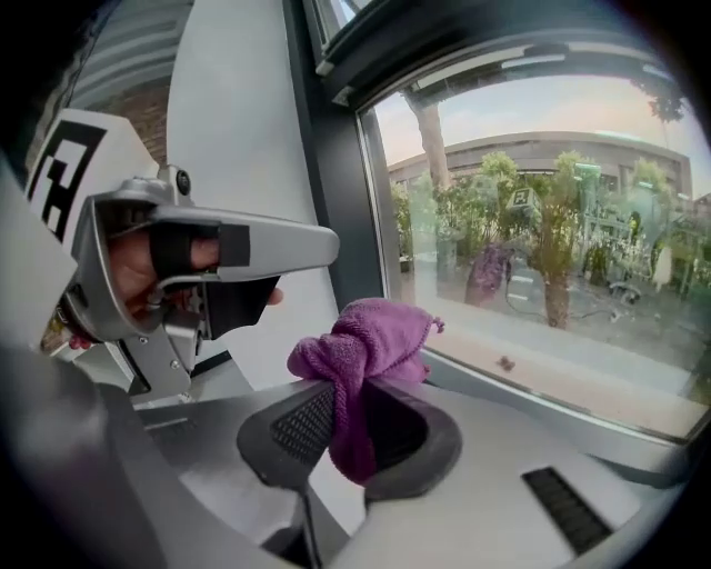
cloth pixel	(362, 349)
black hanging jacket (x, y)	Not visible.
foreground pick, the surface at (380, 195) vs the surface at (207, 336)	The surface at (207, 336).
the surface at (358, 242) depth from viewpoint	13.4 in.
